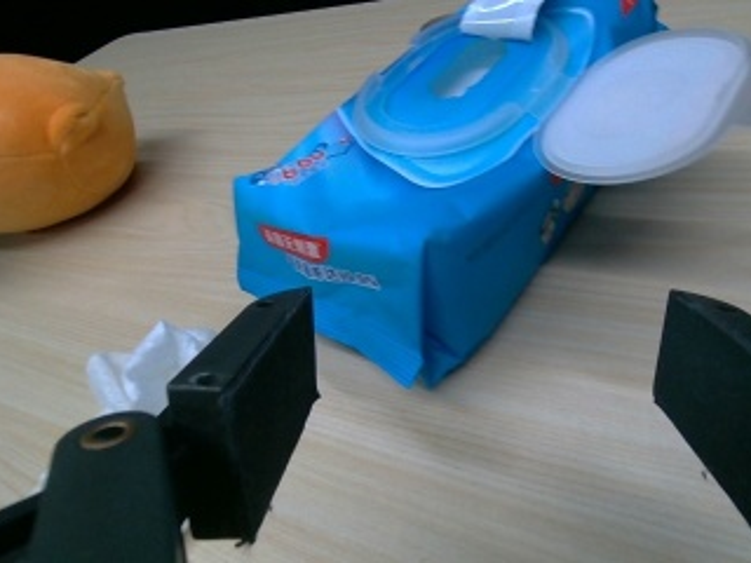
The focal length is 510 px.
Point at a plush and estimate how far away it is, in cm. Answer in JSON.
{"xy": [36, 132], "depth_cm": 29.7}
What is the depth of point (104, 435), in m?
0.062
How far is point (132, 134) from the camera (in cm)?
35.3
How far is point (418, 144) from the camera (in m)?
0.194
